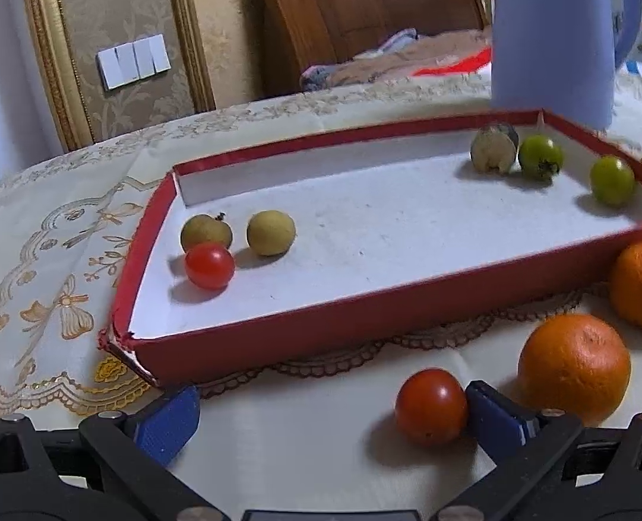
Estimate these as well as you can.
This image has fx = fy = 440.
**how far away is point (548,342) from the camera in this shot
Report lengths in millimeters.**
135

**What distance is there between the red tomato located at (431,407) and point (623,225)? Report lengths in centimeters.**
20.4

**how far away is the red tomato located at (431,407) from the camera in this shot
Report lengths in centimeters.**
12.7

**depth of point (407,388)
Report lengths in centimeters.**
13.5

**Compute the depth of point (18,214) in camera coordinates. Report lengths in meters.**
0.404

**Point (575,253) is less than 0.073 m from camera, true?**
no

